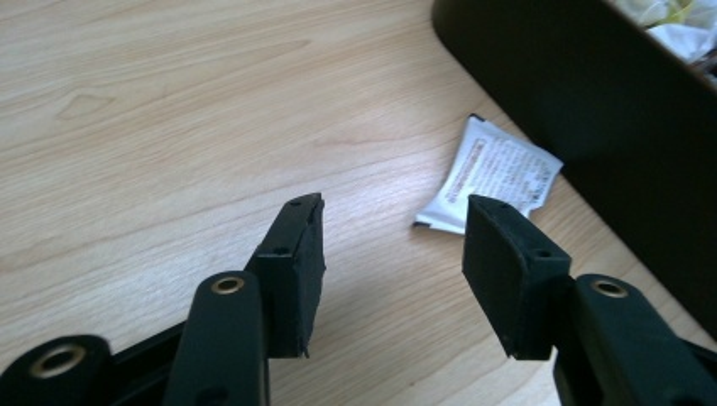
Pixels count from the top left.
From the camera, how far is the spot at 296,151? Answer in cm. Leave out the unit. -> 15.6
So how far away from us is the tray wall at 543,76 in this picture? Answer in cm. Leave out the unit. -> 15.6
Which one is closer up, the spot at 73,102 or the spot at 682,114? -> spot at 682,114
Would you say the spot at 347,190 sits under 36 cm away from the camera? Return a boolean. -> true
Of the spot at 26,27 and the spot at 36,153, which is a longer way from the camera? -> spot at 26,27
